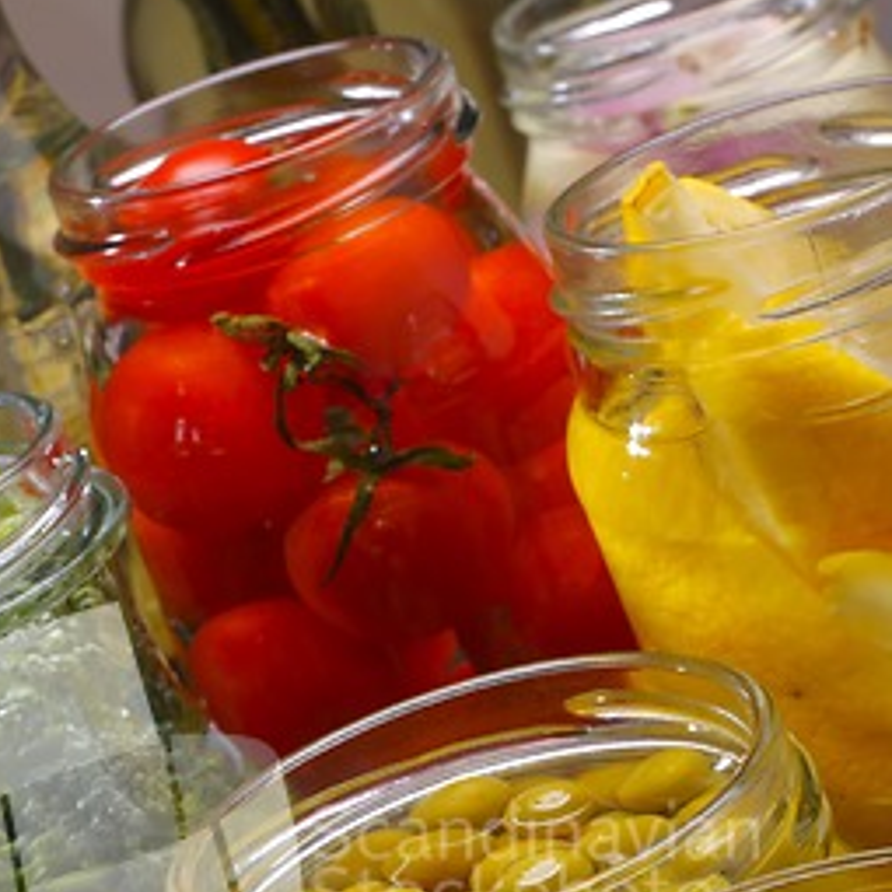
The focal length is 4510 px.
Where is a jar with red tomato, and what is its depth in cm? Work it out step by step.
Location: (327, 390)
Edge pixels: (243, 68), (411, 690)
Apparent span = √((411 - 243)² + (690 - 68)²) = 644 px
Real span ≈ 9.6 cm
Depth = focal length × real span / apparent span = 4510 × 9.6 / 644 = 67.2 cm
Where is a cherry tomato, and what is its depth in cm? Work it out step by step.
Location: (201, 435)
Edge pixels: (127, 351), (278, 522)
Apparent span = √((278 - 127)² + (522 - 351)²) = 228 px
Real span ≈ 3.4 cm
Depth = focal length × real span / apparent span = 4510 × 3.4 / 228 = 67.3 cm
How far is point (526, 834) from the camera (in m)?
0.591
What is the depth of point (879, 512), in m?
0.588
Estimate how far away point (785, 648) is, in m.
0.602
